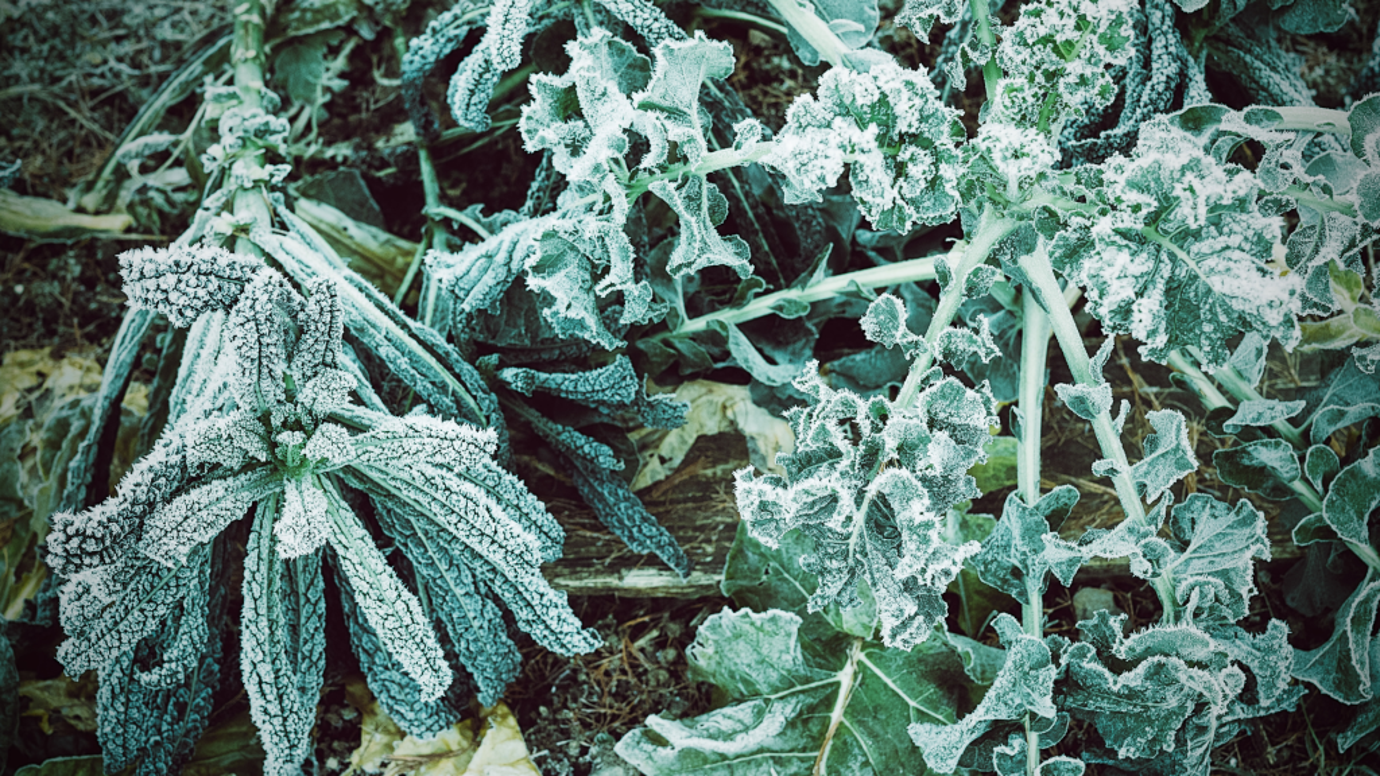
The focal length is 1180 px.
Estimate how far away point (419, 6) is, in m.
0.899
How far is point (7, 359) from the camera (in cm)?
89.5
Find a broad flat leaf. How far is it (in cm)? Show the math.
Location: (795, 703)
Edge pixels: (619, 741), (961, 675)
Size in pixels = sqrt((961 - 619)^2 + (741 - 675)^2) = 348 px
True size: about 21.0 cm
Depth = focal length * true size / size in pixels = 1180 * 21.0 / 348 = 71.2 cm
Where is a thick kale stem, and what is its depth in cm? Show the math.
Location: (1103, 419)
Edge pixels: (1034, 253), (1174, 620)
Size in pixels = sqrt((1174 - 1034)^2 + (620 - 253)^2) = 393 px
True size: about 21.3 cm
Depth = focal length * true size / size in pixels = 1180 * 21.3 / 393 = 64.0 cm
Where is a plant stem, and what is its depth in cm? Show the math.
Location: (1032, 469)
Edge pixels: (1028, 295), (1032, 772)
Size in pixels = sqrt((1032 - 1028)^2 + (772 - 295)^2) = 477 px
True size: about 27.3 cm
Depth = focal length * true size / size in pixels = 1180 * 27.3 / 477 = 67.5 cm
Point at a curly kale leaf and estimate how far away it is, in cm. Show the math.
Location: (604, 173)
Edge pixels: (592, 341), (662, 43)
Size in pixels = sqrt((662 - 592)^2 + (341 - 43)^2) = 306 px
True size: about 16.6 cm
Depth = focal length * true size / size in pixels = 1180 * 16.6 / 306 = 64.0 cm
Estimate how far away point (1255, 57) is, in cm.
74.2
